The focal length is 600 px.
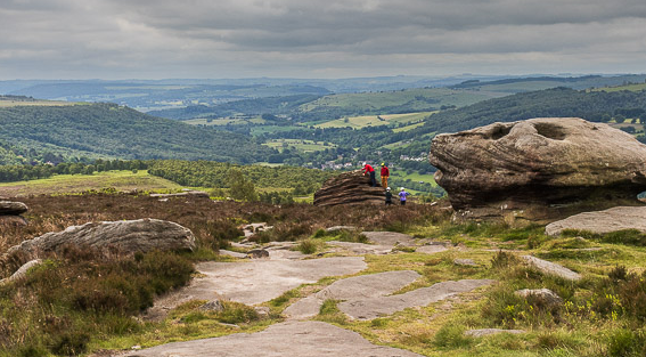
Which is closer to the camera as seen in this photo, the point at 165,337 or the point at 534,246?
the point at 165,337

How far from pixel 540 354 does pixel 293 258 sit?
14.0 metres

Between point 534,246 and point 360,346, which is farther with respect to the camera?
point 534,246

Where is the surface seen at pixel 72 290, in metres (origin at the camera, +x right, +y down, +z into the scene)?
(-6.22, 2.78, 14.86)

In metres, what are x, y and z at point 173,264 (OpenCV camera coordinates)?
(-4.58, 2.62, 18.35)

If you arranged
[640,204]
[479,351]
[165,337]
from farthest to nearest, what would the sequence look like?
[640,204] > [165,337] > [479,351]

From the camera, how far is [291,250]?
83.6 ft

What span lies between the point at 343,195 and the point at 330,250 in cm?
2011

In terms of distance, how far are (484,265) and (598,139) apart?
13.0 metres

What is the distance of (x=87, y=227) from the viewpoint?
21.7m

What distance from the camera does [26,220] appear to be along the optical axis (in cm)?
2978

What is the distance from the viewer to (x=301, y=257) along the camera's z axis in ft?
77.4

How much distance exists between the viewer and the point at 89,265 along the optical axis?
1751 centimetres

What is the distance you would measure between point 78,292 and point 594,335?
1150cm

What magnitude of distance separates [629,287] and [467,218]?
57.9 feet

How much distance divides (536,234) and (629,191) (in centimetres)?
748

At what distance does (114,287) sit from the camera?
50.5 ft

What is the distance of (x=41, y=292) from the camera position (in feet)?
47.9

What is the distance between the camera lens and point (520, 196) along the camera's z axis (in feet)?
94.0

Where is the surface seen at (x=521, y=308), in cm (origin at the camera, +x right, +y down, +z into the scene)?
(429, 281, 1297)

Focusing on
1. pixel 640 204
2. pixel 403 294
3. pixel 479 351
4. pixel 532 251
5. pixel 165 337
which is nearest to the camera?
pixel 479 351

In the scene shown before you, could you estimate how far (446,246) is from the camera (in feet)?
81.5

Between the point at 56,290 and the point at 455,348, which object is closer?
the point at 455,348
